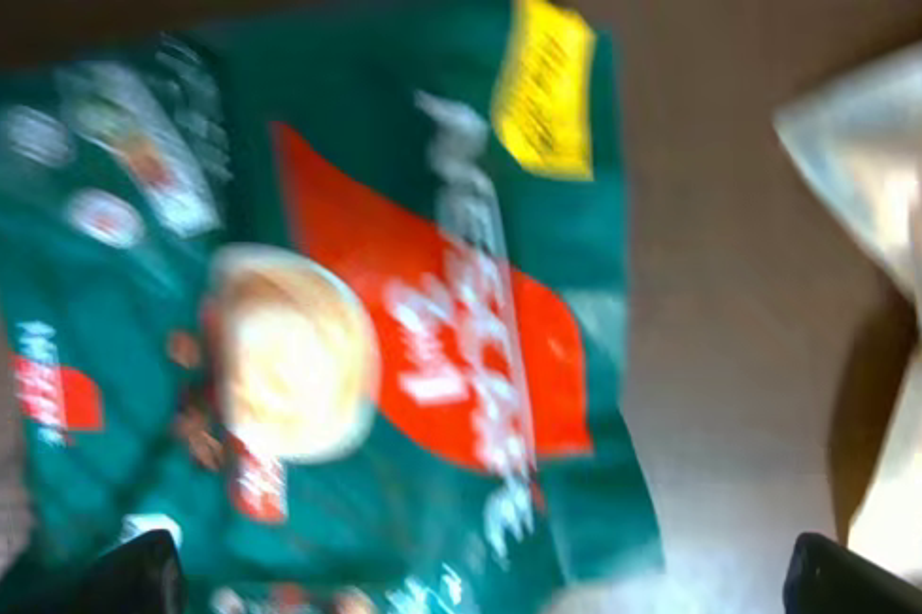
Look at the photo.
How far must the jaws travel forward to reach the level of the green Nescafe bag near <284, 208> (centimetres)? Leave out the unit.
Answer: 8.4
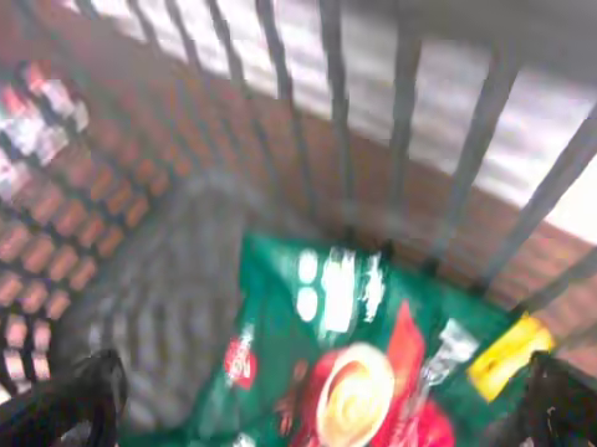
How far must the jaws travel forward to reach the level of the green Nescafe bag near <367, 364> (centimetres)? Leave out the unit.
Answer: 12.1
